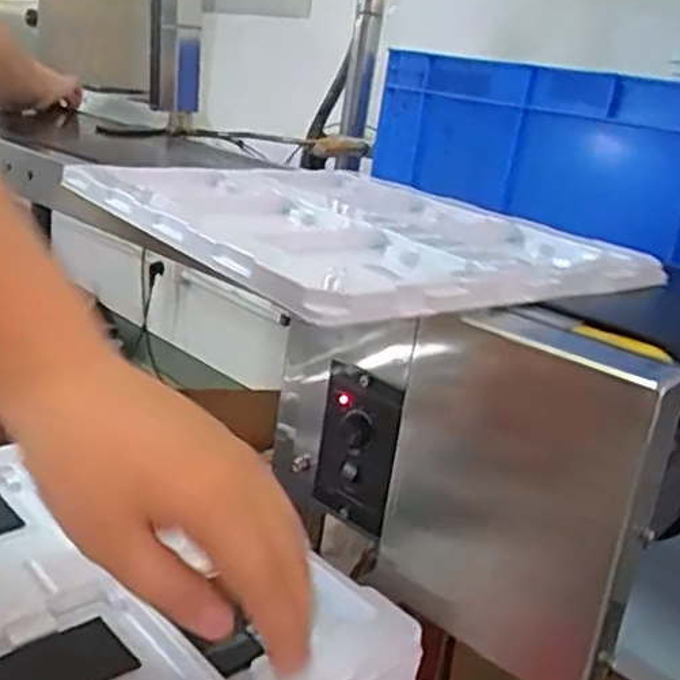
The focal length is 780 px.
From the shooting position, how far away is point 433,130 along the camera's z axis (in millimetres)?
902

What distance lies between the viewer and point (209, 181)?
2.002 feet

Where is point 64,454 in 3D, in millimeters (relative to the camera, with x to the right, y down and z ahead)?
(-100, 41, 280)

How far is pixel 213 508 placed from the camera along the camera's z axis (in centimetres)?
28.2

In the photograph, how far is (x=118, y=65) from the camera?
7.068 ft

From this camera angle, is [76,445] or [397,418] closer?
[76,445]

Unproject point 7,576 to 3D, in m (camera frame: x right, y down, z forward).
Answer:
(-0.171, 0.121, 0.399)

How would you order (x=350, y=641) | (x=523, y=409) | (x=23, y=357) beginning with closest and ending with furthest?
1. (x=23, y=357)
2. (x=350, y=641)
3. (x=523, y=409)

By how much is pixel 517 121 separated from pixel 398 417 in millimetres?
461

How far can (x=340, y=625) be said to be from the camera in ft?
1.319

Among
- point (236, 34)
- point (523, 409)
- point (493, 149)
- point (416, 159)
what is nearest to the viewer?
point (523, 409)

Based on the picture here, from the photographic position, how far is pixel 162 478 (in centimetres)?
28.1

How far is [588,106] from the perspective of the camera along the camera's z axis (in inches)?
28.75

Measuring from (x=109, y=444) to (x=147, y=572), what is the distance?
4.8 cm

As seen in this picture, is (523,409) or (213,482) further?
(523,409)

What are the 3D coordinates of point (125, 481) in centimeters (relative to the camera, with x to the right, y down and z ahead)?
(-7.7, 5.1, 28.0)

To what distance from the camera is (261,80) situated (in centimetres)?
201.6

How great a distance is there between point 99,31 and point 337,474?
2000mm

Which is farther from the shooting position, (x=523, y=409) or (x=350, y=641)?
(x=523, y=409)

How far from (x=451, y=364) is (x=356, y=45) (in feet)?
2.666

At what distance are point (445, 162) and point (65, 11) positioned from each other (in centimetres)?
167.6

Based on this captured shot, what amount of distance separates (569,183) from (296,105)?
51.28 inches

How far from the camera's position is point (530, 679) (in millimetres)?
397
